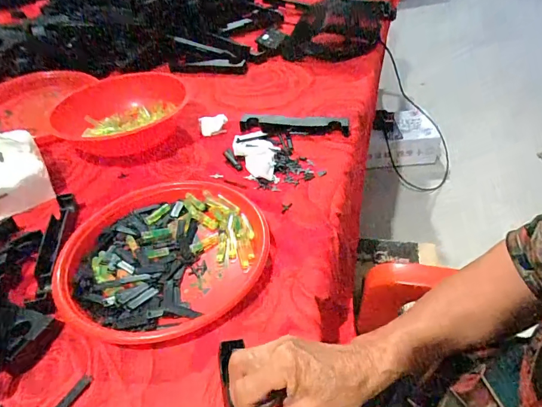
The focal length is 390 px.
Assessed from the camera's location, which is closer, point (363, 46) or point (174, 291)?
point (174, 291)

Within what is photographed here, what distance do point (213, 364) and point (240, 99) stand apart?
59.6 centimetres

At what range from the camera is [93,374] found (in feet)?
1.279

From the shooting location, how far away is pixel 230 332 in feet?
1.333

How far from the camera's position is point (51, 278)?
46.5cm

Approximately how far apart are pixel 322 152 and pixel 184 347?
38.2 centimetres

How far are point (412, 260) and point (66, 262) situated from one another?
0.706 m

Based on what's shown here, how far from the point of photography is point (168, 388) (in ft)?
1.230

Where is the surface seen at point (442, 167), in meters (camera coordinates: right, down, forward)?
(0.673, -0.140, 1.531)

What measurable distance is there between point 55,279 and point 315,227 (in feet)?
1.078

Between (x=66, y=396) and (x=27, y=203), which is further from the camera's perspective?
(x=27, y=203)

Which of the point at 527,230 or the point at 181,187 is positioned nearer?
the point at 527,230

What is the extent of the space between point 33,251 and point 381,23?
3.198 feet

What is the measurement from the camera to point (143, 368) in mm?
392

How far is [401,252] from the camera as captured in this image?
0.889m

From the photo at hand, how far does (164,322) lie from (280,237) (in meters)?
0.178

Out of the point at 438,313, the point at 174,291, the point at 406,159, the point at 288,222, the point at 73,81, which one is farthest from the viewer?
the point at 406,159

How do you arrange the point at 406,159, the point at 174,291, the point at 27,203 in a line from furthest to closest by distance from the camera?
the point at 406,159 > the point at 27,203 > the point at 174,291

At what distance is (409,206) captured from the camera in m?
1.559

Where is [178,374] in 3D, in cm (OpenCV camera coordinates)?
(-9.1, 16.9, 38.5)

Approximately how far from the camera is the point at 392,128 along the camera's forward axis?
1.420 metres

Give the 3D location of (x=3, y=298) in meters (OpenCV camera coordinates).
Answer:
(-0.295, 0.105, 0.431)

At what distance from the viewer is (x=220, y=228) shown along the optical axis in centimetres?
53.0
